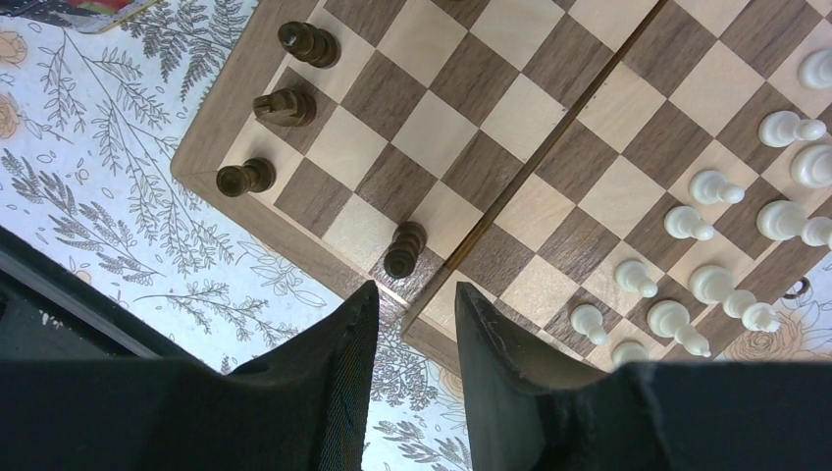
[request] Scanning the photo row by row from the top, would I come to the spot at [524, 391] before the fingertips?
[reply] No.
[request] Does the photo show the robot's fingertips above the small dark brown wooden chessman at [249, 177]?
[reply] No.
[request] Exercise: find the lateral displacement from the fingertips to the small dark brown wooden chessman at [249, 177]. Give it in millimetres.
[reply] Maybe 75mm to the left.
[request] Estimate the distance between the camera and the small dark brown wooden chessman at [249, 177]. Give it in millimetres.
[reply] Roughly 189mm.
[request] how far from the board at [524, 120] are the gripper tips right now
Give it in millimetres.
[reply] Looks like 101mm.
